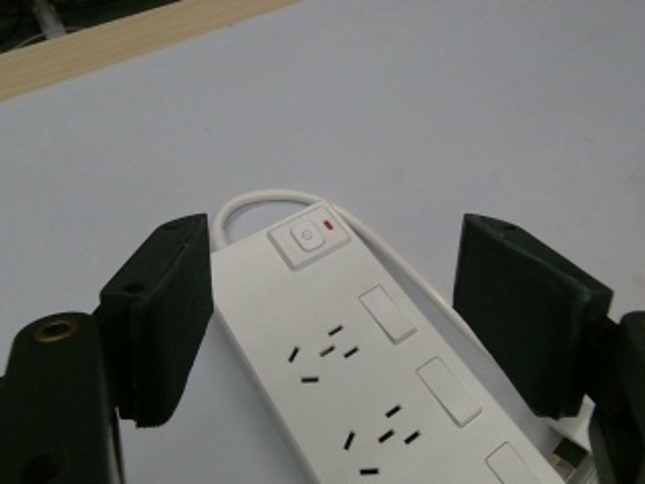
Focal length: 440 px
Q1. From where this photo was taken, how far away is the point at (414, 420)? Give it in inches. Just the number.
A1. 7.5

Q2. The power strip located at (353, 364) — depth? Give it in inches. Just the number.
A2. 7.9

Q3. Estimate how far from the lens the point at (214, 277) is. Give it in inches. Just the number.
A3. 8.8

Q4. So which is further, the point at (230, 408) or the point at (436, 53)?
A4. point at (436, 53)

